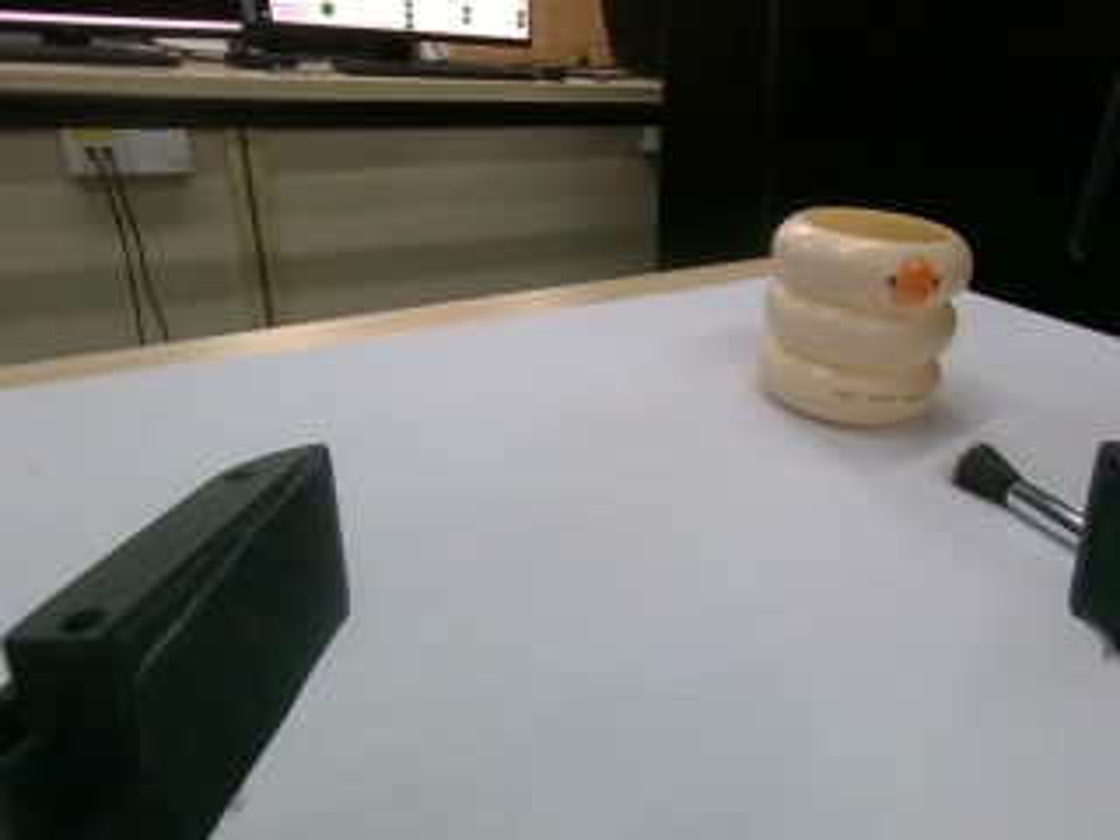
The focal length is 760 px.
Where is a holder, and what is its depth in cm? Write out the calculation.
Position in the image: (866, 316)
Edges: (763, 303), (954, 330)
Size in the image = √((954 − 763)² + (330 − 303)²) = 193 px
Physical size ≈ 9.8 cm
Distance from the camera = focal length × physical size ÷ size in the image = 760 × 9.8 ÷ 193 = 38.6 cm
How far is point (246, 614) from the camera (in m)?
0.07
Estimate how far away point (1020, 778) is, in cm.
21.3
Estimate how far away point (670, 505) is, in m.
0.33
